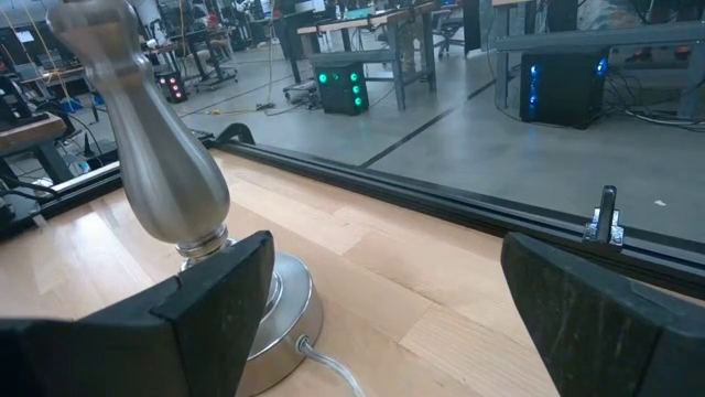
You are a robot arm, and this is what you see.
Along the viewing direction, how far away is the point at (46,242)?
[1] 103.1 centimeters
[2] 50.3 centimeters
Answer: [2] 50.3 centimeters
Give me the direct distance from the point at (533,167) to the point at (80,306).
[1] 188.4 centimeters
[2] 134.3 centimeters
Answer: [1] 188.4 centimeters
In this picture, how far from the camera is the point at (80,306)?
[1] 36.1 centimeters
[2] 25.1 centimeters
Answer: [1] 36.1 centimeters
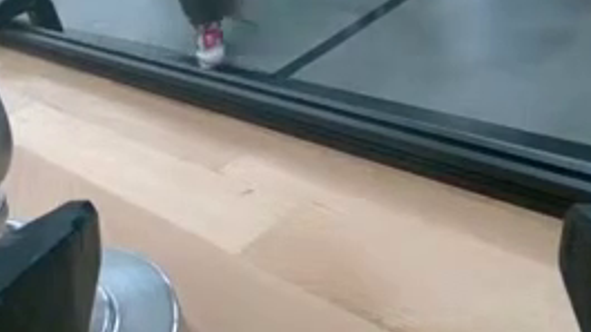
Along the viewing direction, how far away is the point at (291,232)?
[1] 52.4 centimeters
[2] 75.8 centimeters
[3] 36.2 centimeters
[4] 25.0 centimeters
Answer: [3] 36.2 centimeters
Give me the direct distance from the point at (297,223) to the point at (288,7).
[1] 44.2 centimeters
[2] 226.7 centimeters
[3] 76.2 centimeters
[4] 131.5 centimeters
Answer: [2] 226.7 centimeters
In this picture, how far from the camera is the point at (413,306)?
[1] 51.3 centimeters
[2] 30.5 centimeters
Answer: [2] 30.5 centimeters
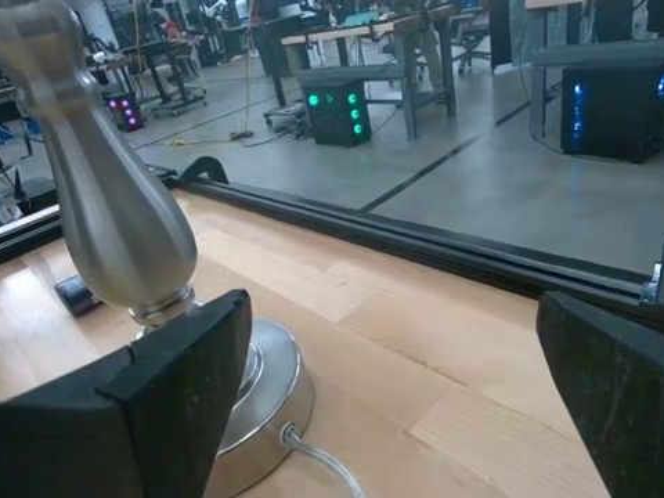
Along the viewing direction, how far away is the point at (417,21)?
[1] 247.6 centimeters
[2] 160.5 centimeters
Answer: [1] 247.6 centimeters
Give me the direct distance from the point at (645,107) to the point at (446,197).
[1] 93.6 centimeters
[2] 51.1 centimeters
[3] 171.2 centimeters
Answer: [1] 93.6 centimeters
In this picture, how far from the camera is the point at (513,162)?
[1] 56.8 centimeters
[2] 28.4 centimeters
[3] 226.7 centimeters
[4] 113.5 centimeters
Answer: [3] 226.7 centimeters
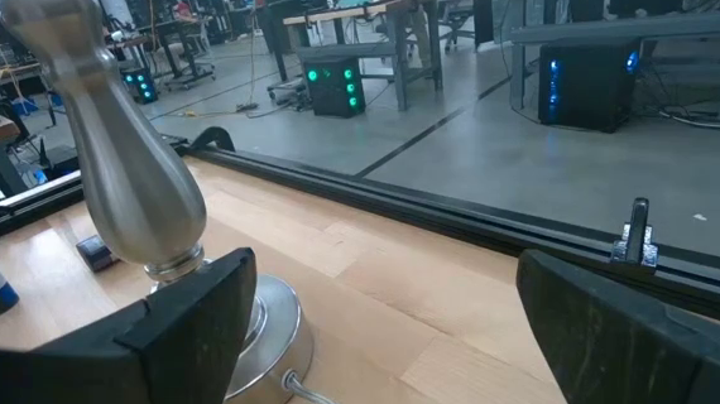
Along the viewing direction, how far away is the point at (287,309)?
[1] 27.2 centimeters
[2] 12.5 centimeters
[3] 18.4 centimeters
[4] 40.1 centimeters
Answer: [1] 27.2 centimeters
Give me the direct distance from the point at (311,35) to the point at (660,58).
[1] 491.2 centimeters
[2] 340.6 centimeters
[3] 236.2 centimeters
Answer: [3] 236.2 centimeters
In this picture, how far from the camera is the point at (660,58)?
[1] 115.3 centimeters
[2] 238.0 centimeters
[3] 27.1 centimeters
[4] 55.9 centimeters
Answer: [2] 238.0 centimeters
